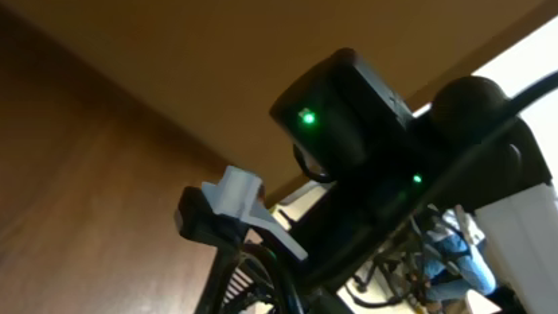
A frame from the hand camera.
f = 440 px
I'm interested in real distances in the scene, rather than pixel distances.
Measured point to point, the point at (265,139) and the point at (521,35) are 0.509 meters apart.
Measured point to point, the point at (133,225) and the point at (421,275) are 2.515 meters apart.
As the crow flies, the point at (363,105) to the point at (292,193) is 0.707 meters.
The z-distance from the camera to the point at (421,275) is 2.805 meters.
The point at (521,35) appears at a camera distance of 0.721 meters.
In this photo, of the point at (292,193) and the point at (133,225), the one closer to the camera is the point at (133,225).
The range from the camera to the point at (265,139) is 0.910 meters.
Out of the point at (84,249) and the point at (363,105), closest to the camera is the point at (363,105).
